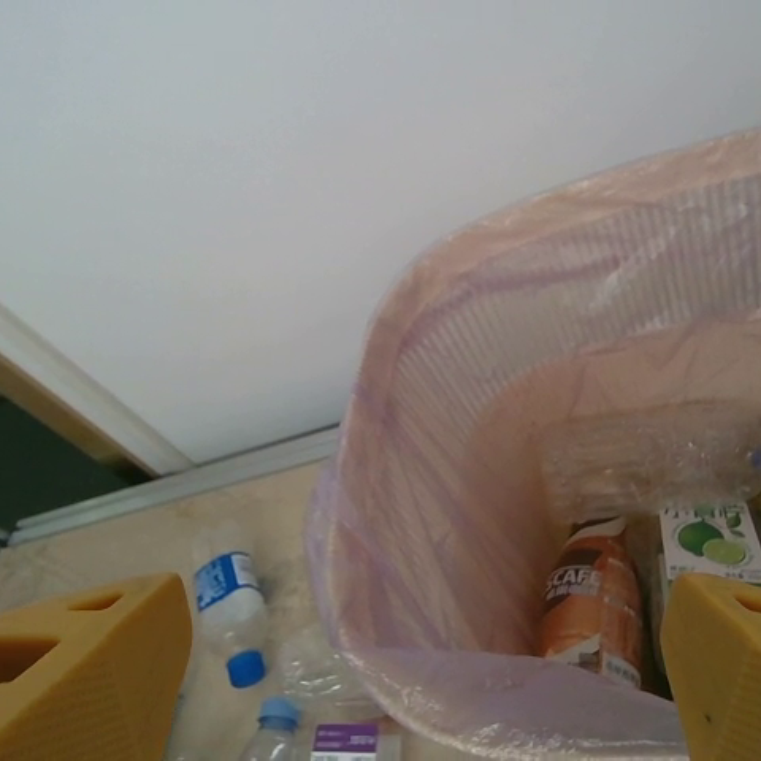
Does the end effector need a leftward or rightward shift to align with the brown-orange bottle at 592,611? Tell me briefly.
My answer: right.
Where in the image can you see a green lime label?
706,547
